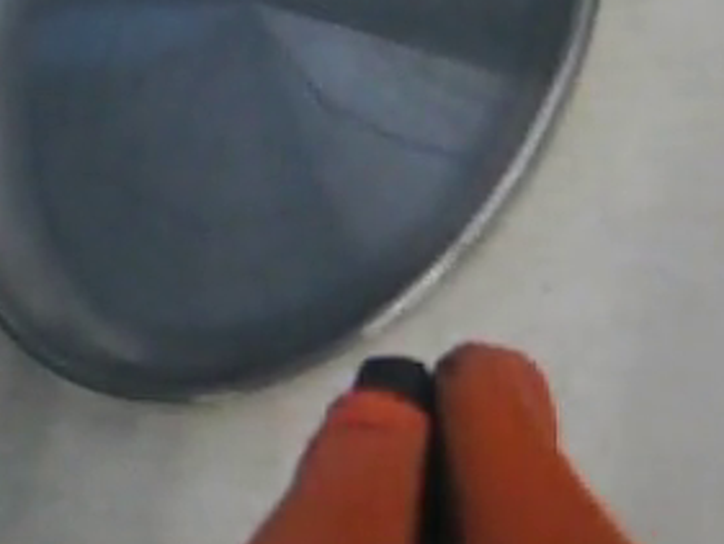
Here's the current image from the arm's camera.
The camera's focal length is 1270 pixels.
### In this picture, how far from the camera is the bare plate seen at (264, 14) (meters)? Number only.
0.424

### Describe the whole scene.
A shiny, dark grey round dish with a raised rim lies on a pale, off-white surface, partly cut off by the top and left of the view. Two orange gripper fingers, with a black part at the left one's tip, reach in from the bottom. The image is somewhat blurry, and the visible part of the dish looks empty apart from reflections.

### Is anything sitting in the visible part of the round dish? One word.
No

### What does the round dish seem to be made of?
Shiny metal, probably steel

### is point (539, 455) more distant from the lens than point (37, 506)
Return a boolean.
false

